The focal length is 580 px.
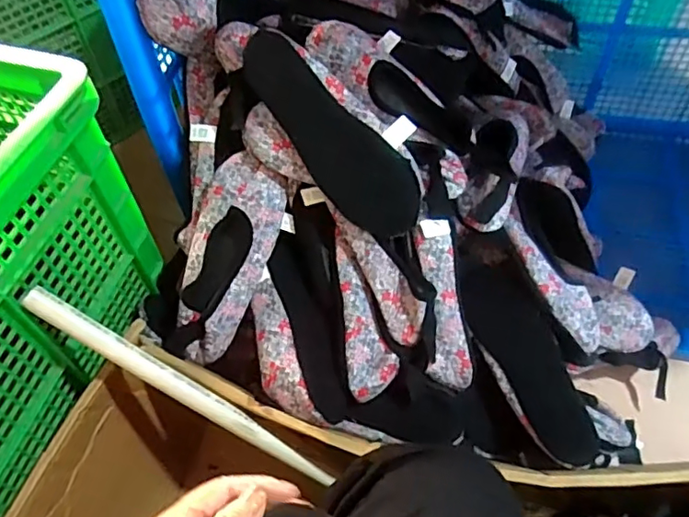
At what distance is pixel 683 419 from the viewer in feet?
2.88

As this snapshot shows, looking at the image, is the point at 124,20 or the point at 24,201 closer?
the point at 24,201

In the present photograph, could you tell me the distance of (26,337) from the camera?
577 millimetres

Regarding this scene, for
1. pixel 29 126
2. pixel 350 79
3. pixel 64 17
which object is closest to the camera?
pixel 29 126

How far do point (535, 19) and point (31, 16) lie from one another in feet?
2.89

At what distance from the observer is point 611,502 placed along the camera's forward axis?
0.71 meters

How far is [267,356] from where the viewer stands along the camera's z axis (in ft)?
2.10

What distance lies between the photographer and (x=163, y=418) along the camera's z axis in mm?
750

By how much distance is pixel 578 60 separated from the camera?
1.14 meters

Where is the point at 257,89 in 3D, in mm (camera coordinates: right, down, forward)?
(-97, -188, 642)

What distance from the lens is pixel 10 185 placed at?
507 millimetres

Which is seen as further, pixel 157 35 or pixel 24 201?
pixel 157 35

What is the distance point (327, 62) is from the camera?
0.68 meters

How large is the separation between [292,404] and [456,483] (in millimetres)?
213

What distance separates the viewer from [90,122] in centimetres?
59.0

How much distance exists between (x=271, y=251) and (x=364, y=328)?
0.482 ft

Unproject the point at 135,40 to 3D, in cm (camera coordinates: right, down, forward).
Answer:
(-23.6, -24.6, 64.9)

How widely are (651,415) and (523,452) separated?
1.187 ft

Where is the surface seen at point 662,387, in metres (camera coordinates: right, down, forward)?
(0.459, 0.186, 0.843)

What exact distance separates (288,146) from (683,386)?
2.301ft

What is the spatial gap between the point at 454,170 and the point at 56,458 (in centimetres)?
52.8

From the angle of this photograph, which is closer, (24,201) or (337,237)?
(24,201)

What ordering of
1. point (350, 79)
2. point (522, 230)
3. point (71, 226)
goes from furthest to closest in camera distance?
point (522, 230), point (350, 79), point (71, 226)
